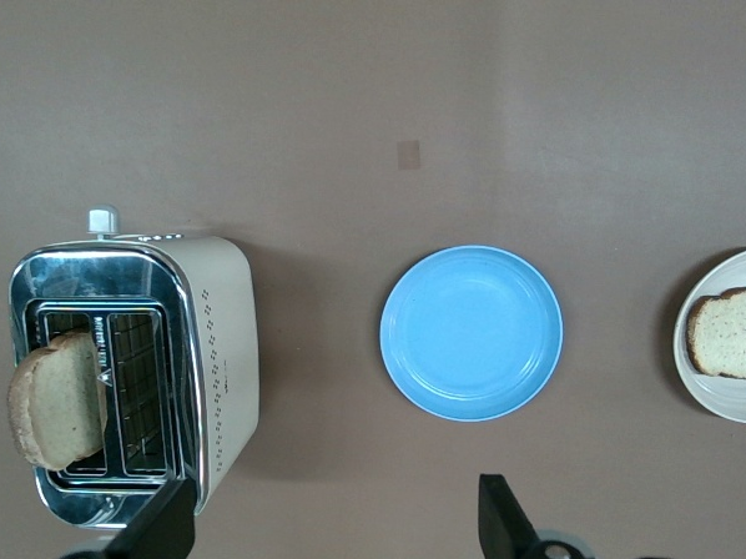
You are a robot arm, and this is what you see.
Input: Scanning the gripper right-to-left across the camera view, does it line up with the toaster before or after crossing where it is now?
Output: After
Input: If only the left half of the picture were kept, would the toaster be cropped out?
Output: No
